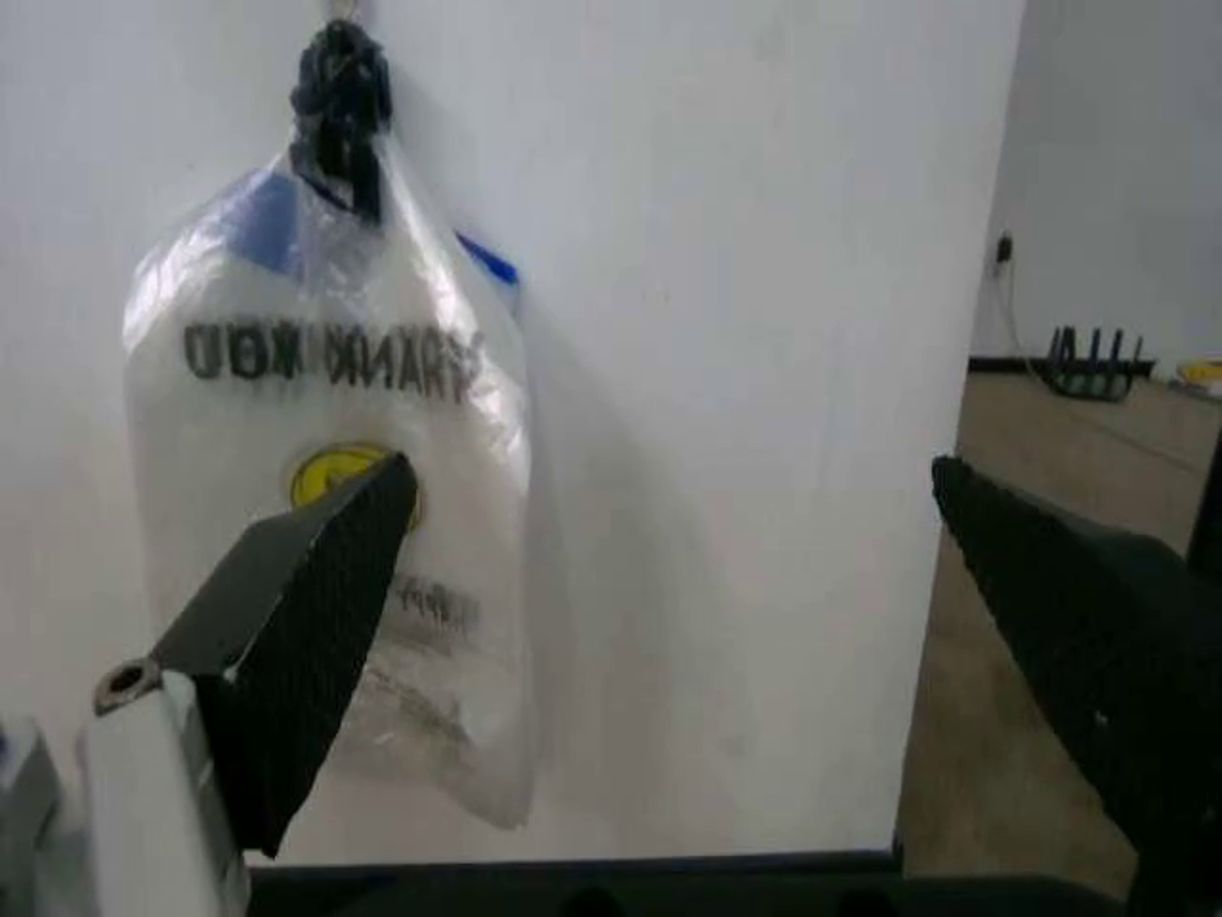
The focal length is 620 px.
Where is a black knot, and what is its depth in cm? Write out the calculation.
Location: (342, 98)
Edges: (294, 113), (389, 124)
Size in the image = √((389 - 294)² + (124 - 113)²) = 96 px
Actual size ≈ 6.6 cm
Depth = focal length · actual size / size in the image = 620 · 6.6 / 96 = 42.6 cm
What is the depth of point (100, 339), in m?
0.49
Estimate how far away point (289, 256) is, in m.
0.46
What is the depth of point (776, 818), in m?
0.64
